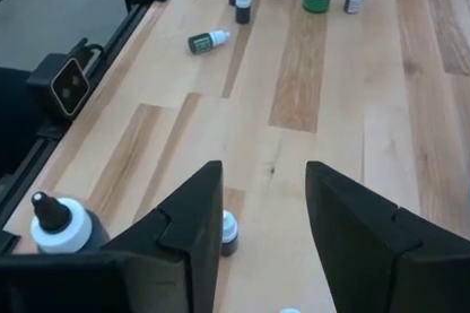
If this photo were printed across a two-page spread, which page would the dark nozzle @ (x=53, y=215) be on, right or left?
left
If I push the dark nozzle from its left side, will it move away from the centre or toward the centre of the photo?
toward the centre
